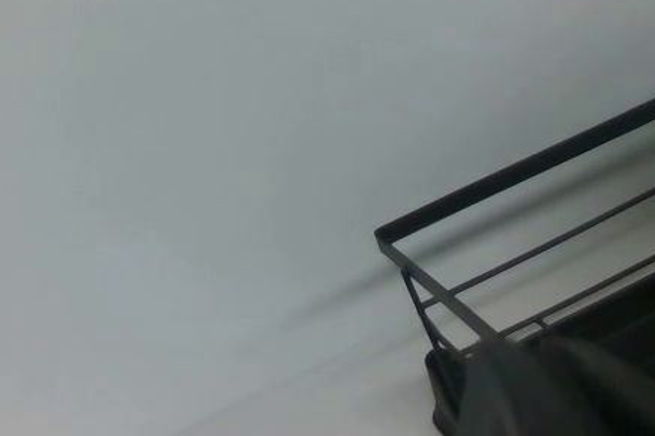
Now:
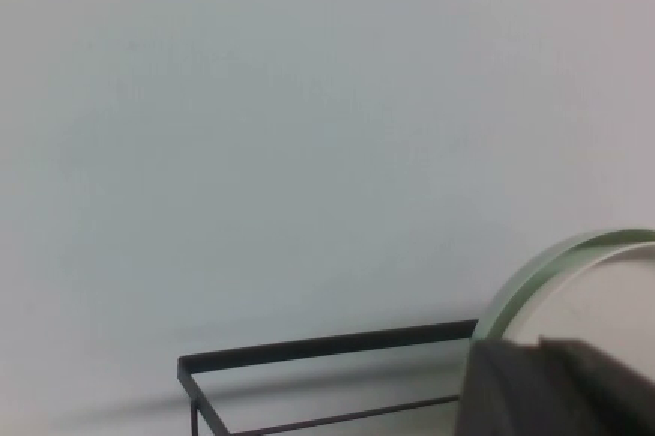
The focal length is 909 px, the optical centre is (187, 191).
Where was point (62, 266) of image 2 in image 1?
[228, 183]
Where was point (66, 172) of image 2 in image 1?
[197, 91]
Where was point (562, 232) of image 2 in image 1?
out of view
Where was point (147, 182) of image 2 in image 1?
[280, 71]
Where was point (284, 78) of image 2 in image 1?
out of view
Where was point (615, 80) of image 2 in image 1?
out of view
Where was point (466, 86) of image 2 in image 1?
out of view
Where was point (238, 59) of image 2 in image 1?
out of view
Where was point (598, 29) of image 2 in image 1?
out of view
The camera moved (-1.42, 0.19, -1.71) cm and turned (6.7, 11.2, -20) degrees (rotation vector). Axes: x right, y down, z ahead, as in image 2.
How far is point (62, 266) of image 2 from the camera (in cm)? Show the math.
In image 1: (228, 183)
Lens distortion: small
Corrected for the turn = (228, 183) rotated by (-6.7, -11.2, 20) degrees = (34, 272)
Parallax in x = 34 - 62 = -28 px
Pixels from centre = 34 - 187 = -153 px
Depth = (focal length × move right - pixels from centre × move ahead) / parallax = (909 × (-1.42) - (-153) × (-1.71)) / (-28) = (-1290.78 - 261.63) / (-28) = -1552.41 / (-28) = 55.4 cm
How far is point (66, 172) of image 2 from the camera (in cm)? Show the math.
In image 1: (197, 91)
Lens distortion: small
Corrected for the turn = (197, 91) rotated by (-6.7, -11.2, 20) degrees = (37, 174)
Parallax in x = 37 - 66 = -29 px
Pixels from centre = 37 - 187 = -150 px
Depth = (focal length × move right - pixels from centre × move ahead) / parallax = (909 × (-1.42) - (-150) × (-1.71)) / (-29) = (-1290.78 - 256.5) / (-29) = -1547.28 / (-29) = 53.4 cm
